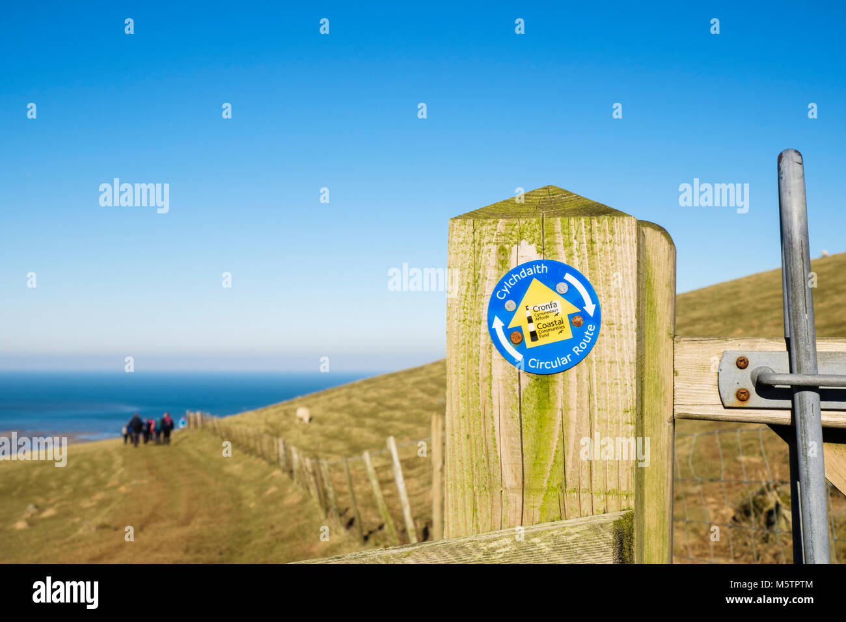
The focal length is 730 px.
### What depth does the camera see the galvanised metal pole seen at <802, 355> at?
57 cm from the camera.

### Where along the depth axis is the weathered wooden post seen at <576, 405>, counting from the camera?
58 cm or so.

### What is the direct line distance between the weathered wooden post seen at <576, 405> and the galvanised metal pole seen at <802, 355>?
roughly 18 cm

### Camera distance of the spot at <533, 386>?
58 cm.

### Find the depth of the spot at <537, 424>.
That's 58 cm.

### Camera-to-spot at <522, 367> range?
About 58 cm from the camera.

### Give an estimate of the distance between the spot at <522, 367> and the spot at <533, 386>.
Estimated: 2 cm.

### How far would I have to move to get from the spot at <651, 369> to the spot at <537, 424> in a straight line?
Roughly 10 cm in a straight line.

